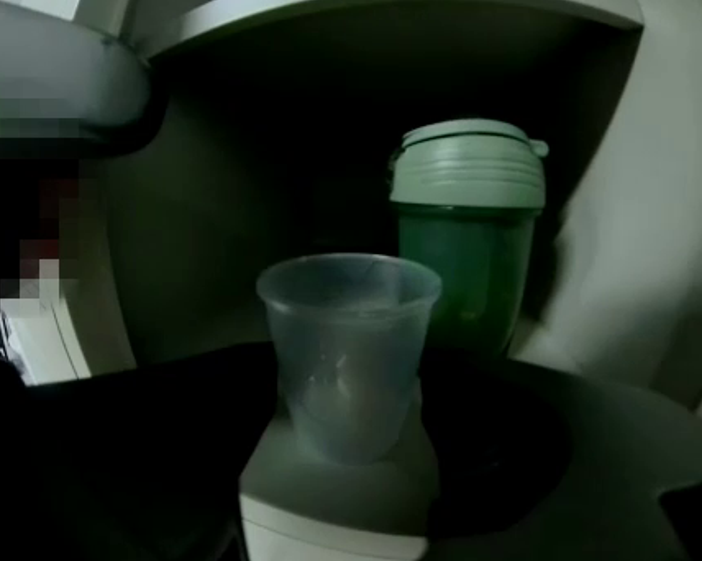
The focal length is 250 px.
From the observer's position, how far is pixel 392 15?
7.3cm

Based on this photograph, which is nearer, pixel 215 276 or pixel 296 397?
pixel 296 397

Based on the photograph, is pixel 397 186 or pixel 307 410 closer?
pixel 307 410

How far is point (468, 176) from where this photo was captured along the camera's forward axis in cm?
9.5

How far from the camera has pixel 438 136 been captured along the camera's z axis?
100 mm

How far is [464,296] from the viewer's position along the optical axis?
0.381ft

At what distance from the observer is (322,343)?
77mm

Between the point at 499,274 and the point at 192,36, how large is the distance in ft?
0.654

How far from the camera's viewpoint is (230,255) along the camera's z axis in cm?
19.4

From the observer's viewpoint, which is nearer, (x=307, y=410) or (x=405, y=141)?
(x=307, y=410)

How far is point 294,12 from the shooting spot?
0.069m

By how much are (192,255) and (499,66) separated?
246mm

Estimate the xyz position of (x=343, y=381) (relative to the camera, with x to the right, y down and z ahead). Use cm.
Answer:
(-0.2, 3.4, 8.3)

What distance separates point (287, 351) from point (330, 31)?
0.491ft

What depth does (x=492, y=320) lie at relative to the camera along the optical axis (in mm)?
120

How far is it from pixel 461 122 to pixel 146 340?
0.206 metres

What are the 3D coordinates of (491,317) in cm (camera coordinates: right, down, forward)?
(7.1, 2.1, 11.9)

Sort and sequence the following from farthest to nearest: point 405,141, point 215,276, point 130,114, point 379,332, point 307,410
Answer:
point 215,276
point 405,141
point 307,410
point 379,332
point 130,114

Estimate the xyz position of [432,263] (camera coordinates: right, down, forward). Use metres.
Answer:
(0.040, -0.008, 0.119)

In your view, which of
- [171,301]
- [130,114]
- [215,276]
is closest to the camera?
[130,114]

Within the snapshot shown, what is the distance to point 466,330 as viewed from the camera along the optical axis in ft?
0.402

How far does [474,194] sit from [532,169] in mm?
36

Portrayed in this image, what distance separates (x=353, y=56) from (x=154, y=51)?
12.1 cm
